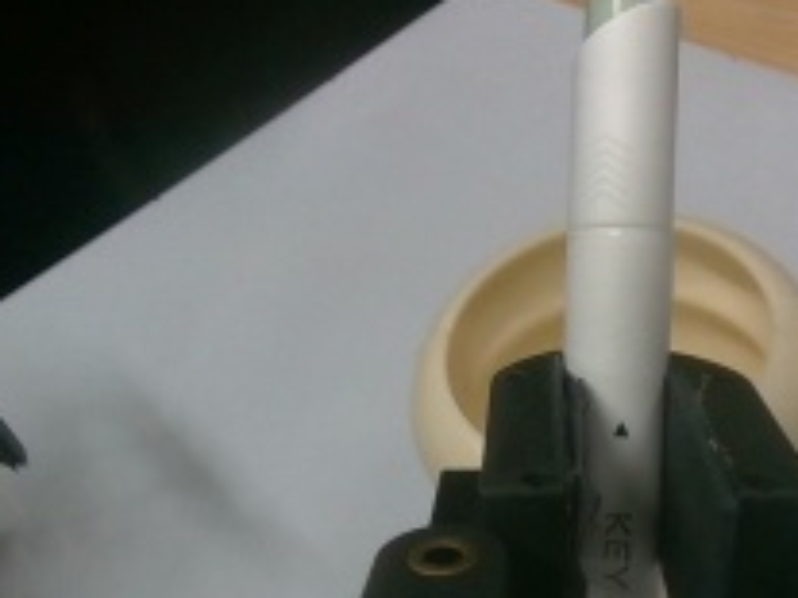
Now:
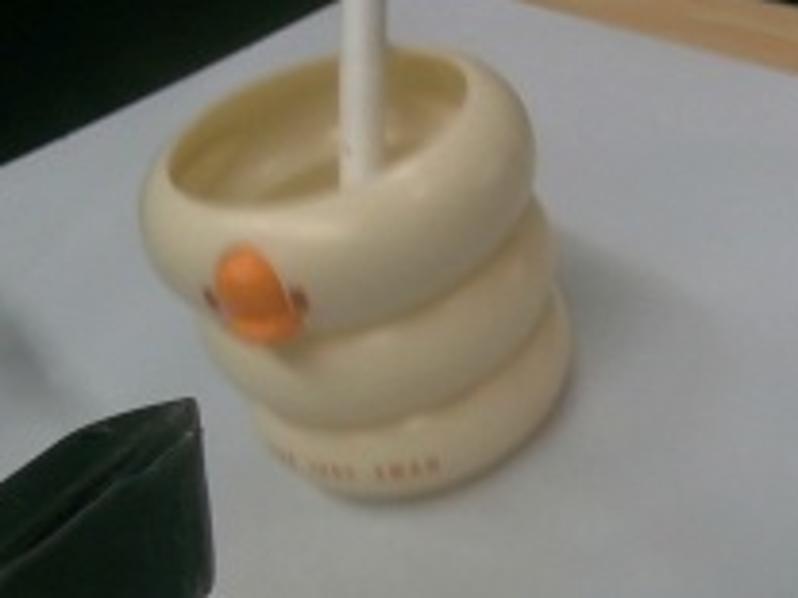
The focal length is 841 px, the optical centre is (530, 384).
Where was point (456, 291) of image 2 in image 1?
hidden
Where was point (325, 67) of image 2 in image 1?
[567, 233]
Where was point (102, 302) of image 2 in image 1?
[266, 412]
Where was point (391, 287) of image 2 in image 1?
hidden
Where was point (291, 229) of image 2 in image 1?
hidden
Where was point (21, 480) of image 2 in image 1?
on the gripper
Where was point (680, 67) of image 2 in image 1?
out of view
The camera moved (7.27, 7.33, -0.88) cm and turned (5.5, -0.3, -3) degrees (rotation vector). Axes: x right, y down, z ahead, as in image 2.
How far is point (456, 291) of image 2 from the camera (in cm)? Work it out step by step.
Match in image 1: hidden, so can't triangulate
Estimated depth ≈ 19.8 cm
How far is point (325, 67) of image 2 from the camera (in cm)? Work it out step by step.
Match in image 1: (567, 233)
Lens distortion: small
Without the rotation = (567, 233) rotated by (-5.5, 0.3, 3) degrees = (577, 317)
Parallax in x = 577 − 325 = 252 px
Pixels from centre = 577 − 530 = 47 px
Depth = (focal length × move right − pixels from centre × move ahead) / parallax = (841 × 7.27 − 47 × (-0.88)) / 252 = (6114.07 − (-41.36)) / 252 = 6155.43 / 252 = 24.4 cm
